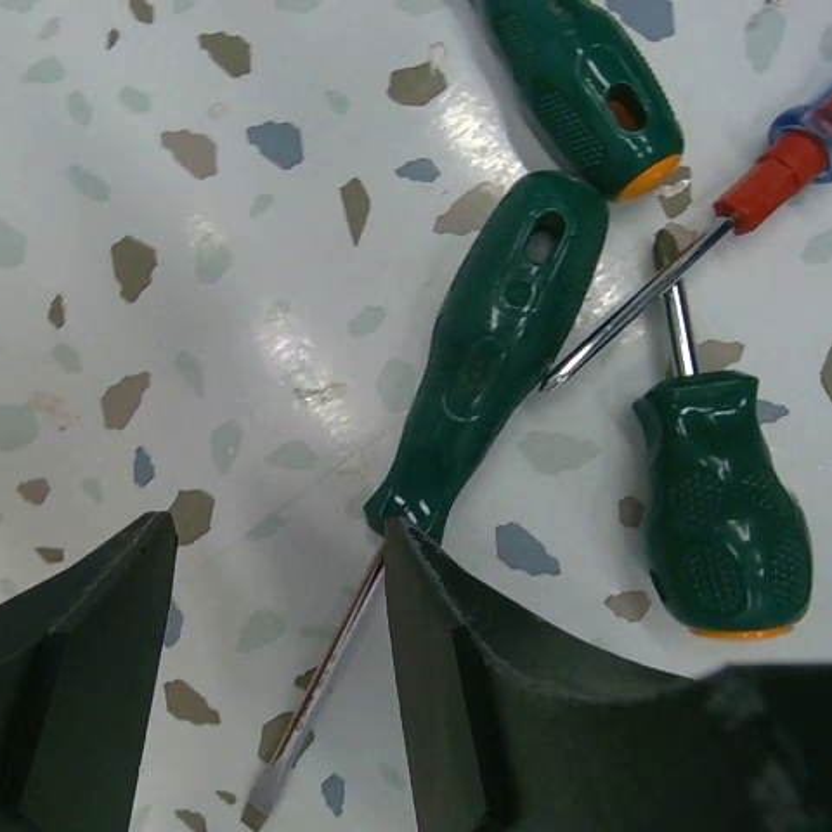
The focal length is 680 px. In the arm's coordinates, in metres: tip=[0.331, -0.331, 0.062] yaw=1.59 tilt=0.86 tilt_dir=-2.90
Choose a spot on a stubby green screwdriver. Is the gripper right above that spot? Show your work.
Stubby green screwdriver: at (727, 533)
Going straight down, the gripper lands at: (326, 506)
Error right in the image: about 0.096 m
Error up in the image: about 0.000 m
Image right, in the arm's axes = (cos(yaw), sin(yaw)) = (cos(1.59), sin(1.59)) = (-0.019, 1.000)
Image up, in the arm's axes = (-sin(yaw), cos(yaw)) = (-1.000, -0.019)
Move = error right * image right + error up * image up = 0.096 * (-0.019, 1.000) + 0.000 * (-1.000, -0.019) = (-0.002, 0.096) m
Goal = tip + move = (0.331, -0.331) + (-0.002, 0.096) = (0.329, -0.235) m
Distance to move = sqrt((-0.002)^2 + 0.096^2) = 0.096 m
Lined up (within 0.02 m)? 0.096 >= 0.02, so no
